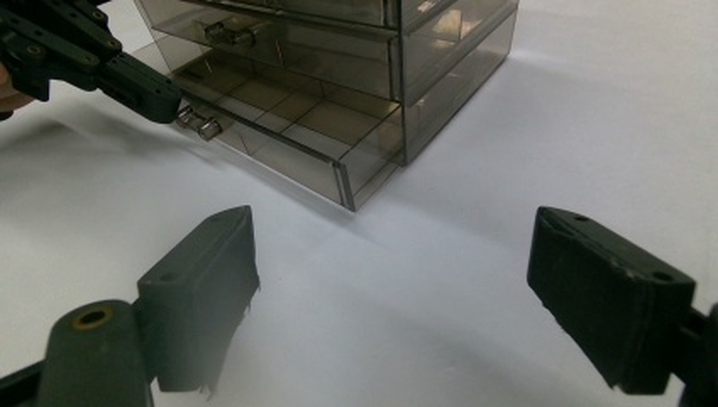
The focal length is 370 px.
- Distance from the spot at pixel [324, 61] to the small knob at [205, 126] in centimetres? Return JSON.
- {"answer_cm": 8.2}
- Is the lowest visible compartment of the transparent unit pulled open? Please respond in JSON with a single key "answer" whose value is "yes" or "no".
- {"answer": "yes"}
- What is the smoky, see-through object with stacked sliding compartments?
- A plastic drawer unit
- Please tell me the depth of the small knob at [205, 126] as seen from the camera. (Unit: centimetres) Return JSON.
- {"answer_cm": 20.8}
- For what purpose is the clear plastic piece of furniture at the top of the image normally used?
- Storing small items
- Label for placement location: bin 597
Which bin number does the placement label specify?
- The placement label specifies bin 597.
